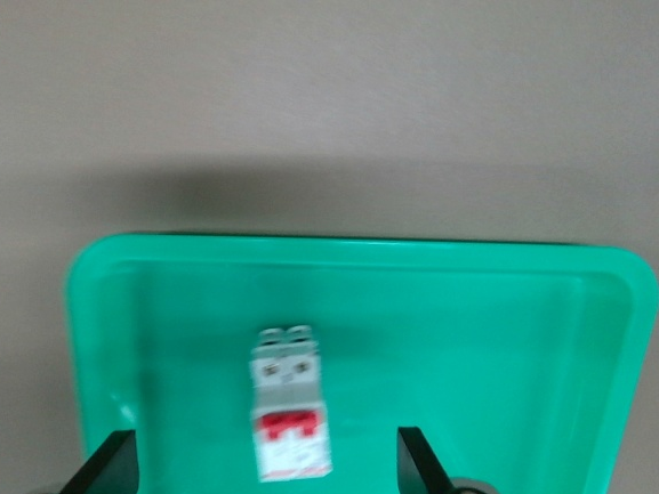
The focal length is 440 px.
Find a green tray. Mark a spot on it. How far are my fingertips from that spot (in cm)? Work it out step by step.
Where the fingertips would meet: pixel (267, 436), depth ≈ 16.4 cm
Green tray: pixel (505, 348), depth ≈ 28.6 cm
Ahead = object depth − fingertip depth = 28.6 − 16.4 = 12.2 cm
Right of the fingertips ≈ 14.7 cm
Down from the fingertips ≈ -1.2 cm
Total distance = √(ahead² + right² + down²) = √(12.2² + 14.7² + (-1.2)²) = 19.1 cm
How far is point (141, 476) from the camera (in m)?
0.31
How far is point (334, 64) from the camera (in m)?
0.24
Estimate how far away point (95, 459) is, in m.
0.13
